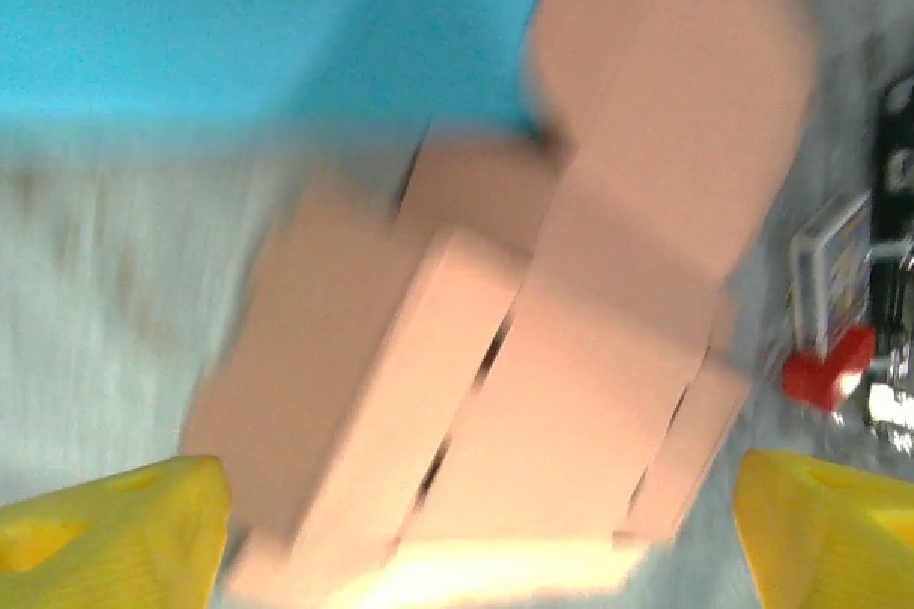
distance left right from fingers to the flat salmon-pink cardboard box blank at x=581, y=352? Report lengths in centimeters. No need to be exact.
Probably 4 cm right.
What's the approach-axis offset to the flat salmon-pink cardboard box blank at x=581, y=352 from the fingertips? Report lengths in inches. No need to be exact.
5 in in the pointing direction.
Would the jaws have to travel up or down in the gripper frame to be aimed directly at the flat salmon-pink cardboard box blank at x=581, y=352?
The gripper should go down.
